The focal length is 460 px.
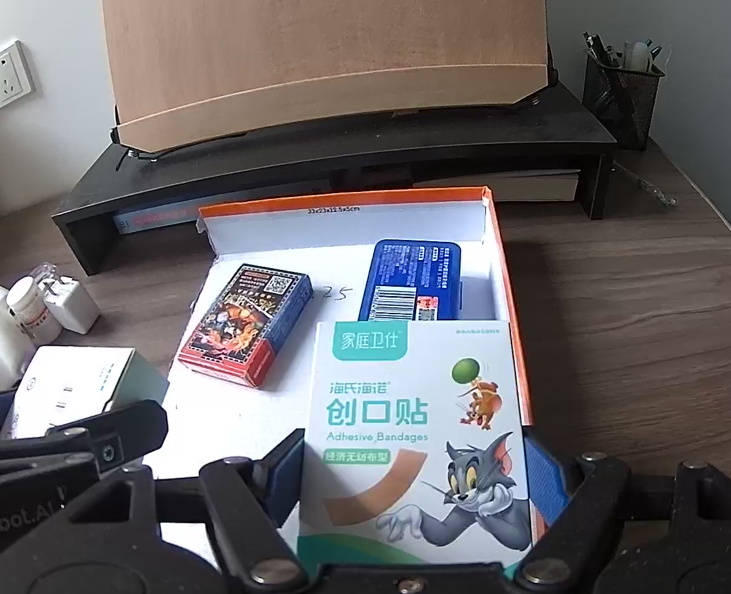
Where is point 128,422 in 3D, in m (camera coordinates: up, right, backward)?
(-0.040, -0.081, -0.137)

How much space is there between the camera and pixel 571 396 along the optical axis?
248mm

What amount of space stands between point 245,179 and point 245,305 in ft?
0.339

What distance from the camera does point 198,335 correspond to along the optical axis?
0.970 ft

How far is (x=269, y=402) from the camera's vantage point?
0.274 metres

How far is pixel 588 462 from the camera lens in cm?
8.5

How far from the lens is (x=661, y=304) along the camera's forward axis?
286 mm

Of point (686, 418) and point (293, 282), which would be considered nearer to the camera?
point (686, 418)

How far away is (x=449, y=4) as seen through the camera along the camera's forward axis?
12.58 inches

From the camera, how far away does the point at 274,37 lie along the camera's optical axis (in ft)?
1.113

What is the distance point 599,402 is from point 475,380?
0.155 m

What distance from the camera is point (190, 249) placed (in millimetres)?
405

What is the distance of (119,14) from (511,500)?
1.521 feet

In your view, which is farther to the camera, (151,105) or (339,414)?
(151,105)

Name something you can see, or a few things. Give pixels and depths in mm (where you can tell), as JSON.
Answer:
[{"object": "riser", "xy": [346, 157], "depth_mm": 331}, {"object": "desk", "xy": [658, 325], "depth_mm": 273}, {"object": "mesh pen holder", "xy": [624, 91]}, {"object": "tray", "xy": [500, 276], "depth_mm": 266}]

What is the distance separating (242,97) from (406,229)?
0.583ft

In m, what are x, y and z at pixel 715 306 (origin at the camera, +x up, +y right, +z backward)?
(-0.004, 0.260, -0.275)

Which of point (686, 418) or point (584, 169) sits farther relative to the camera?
point (584, 169)
